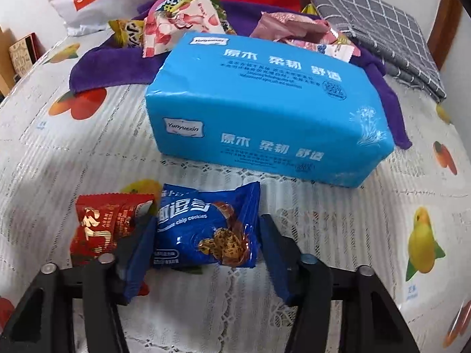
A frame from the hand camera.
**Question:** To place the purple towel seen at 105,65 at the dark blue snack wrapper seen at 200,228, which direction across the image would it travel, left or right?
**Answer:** right

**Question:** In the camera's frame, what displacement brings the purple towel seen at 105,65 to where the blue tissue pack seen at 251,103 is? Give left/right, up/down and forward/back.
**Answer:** 131 mm to the right; 76 mm down; 85 mm back

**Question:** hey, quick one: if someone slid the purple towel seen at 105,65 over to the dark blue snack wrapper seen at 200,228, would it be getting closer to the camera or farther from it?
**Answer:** closer

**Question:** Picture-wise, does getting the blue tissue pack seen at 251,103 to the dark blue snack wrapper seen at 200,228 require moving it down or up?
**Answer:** down

